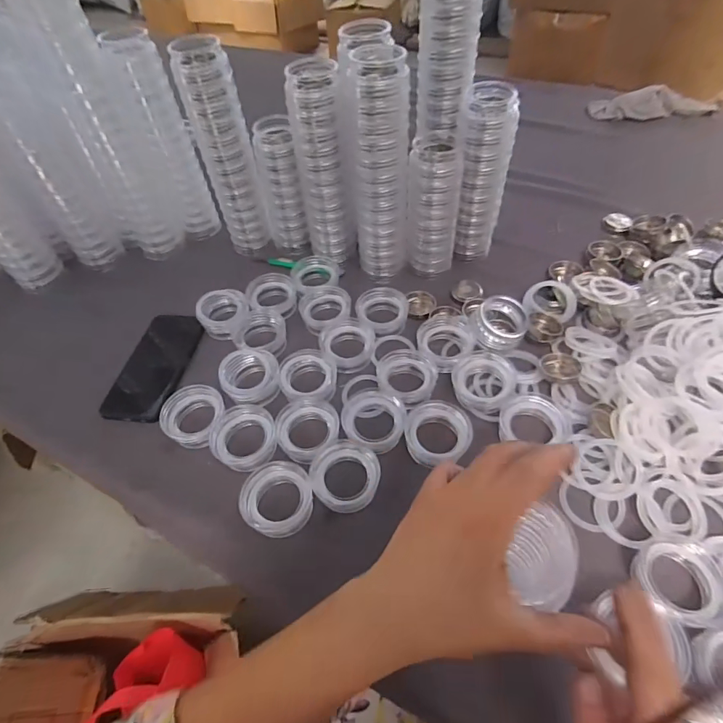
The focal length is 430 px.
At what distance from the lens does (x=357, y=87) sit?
452mm

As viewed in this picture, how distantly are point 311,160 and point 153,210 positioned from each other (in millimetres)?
278

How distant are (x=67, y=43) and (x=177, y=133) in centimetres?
15.6

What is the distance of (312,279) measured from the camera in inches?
25.08

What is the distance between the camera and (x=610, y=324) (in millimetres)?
524

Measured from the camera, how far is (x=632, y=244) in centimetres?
63.7

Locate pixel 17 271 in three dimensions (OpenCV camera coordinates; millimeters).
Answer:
(-516, -135, 643)

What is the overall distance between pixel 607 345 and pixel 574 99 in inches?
28.61

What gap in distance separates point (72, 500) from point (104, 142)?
39.68 inches

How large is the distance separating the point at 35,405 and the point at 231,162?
1.639 ft

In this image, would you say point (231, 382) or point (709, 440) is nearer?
point (709, 440)

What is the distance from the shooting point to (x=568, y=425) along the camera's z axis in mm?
468

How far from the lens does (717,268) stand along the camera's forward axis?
1.807ft

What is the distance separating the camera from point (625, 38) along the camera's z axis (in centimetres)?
154.0

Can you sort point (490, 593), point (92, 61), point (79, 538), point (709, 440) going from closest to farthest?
point (490, 593) → point (709, 440) → point (92, 61) → point (79, 538)

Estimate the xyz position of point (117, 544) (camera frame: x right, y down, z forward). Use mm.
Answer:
(-635, 476, 1116)

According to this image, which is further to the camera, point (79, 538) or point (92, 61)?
point (79, 538)

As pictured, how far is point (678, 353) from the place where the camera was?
458 millimetres

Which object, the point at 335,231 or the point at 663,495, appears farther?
the point at 335,231

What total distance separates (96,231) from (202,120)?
0.253 meters

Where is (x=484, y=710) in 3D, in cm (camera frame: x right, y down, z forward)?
(9.6, 27.3, 33.5)

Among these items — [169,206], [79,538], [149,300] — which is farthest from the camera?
[79,538]

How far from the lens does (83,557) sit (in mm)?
1118
